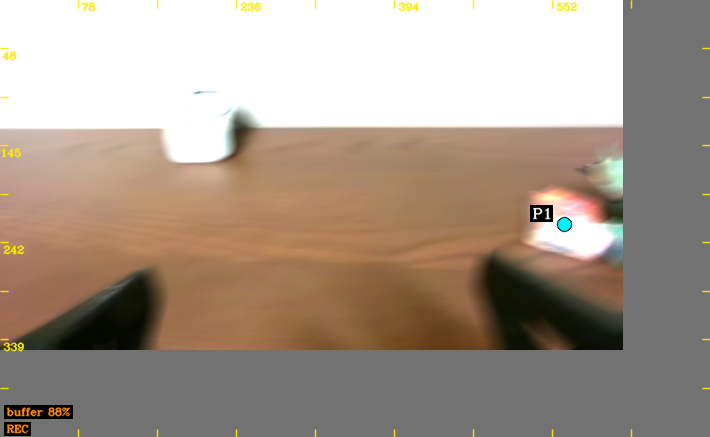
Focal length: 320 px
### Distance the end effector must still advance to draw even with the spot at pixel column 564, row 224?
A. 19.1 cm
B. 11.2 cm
A

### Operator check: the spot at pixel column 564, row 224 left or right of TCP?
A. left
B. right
B

